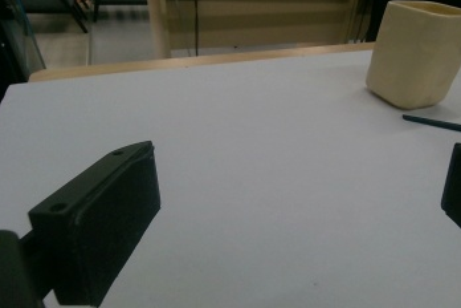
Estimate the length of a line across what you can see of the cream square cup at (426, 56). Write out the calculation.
Physical span ≈ 10.1 cm
Endpoints: (376, 39), (459, 67)
Apparent span = √((459 - 376)² + (67 - 39)²) = 88 px
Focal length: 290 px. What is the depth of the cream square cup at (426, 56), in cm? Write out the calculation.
Distance = focal length · physical span / apparent span = 290 · 10.1 / 88 = 33.3 cm
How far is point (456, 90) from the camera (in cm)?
42.4
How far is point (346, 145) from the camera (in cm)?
28.7
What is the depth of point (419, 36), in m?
0.308
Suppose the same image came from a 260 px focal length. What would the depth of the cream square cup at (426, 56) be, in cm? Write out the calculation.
Distance = focal length · physical span / apparent span = 260 · 10.1 / 88 = 29.8 cm
